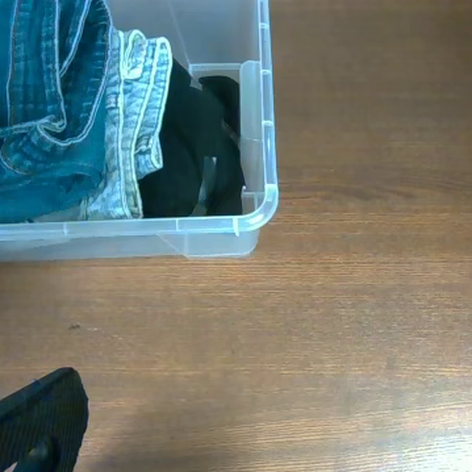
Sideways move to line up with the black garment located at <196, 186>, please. Left 8.4 centimeters
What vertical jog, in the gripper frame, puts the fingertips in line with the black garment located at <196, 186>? Down 4.8 centimeters
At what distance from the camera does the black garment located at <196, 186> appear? 38.2 centimeters
